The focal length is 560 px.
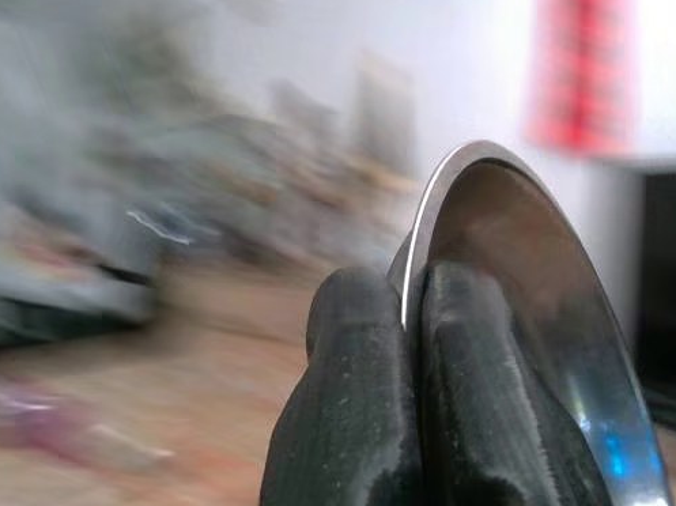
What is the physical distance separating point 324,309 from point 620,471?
170 mm

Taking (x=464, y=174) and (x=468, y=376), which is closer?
(x=468, y=376)

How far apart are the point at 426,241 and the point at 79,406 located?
983 mm

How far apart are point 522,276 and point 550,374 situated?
0.040 m

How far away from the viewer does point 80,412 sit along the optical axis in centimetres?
91.2

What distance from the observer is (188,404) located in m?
0.951

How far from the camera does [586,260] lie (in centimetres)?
19.8

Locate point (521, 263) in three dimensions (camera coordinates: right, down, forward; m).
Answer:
(0.065, 0.003, 0.191)

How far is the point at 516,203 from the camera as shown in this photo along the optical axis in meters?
0.176

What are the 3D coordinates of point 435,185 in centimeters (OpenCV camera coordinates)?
(2.0, -1.4, 11.0)

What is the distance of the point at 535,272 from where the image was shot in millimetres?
195

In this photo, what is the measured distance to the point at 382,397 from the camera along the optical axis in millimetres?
61

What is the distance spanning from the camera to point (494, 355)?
0.218 ft

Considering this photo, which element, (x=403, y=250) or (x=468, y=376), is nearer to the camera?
(x=468, y=376)

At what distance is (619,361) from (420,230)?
145mm

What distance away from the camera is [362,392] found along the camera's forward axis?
2.44 inches
